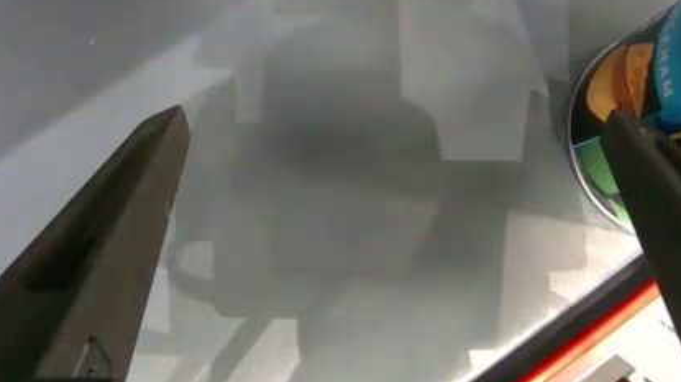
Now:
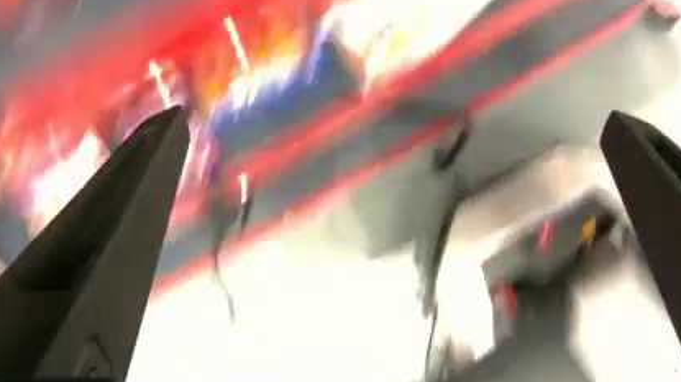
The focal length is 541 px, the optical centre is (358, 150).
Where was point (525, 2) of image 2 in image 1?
hidden
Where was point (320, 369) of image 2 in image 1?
out of view
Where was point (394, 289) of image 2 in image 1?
out of view
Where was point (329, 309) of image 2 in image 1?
out of view
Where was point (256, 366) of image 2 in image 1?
out of view
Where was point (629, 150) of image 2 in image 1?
on the gripper
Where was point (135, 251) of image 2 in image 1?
on the gripper
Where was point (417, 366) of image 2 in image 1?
out of view
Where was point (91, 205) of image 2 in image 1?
on the gripper
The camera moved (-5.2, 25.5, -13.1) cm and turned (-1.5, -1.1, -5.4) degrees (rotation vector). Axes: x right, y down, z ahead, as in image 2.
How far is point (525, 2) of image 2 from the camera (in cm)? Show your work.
Same point in image 1: hidden, so can't triangulate
Estimated depth ≈ 72.4 cm
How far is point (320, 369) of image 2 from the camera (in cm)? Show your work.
Same point in image 1: out of view, so can't triangulate
Estimated depth ≈ 119.1 cm
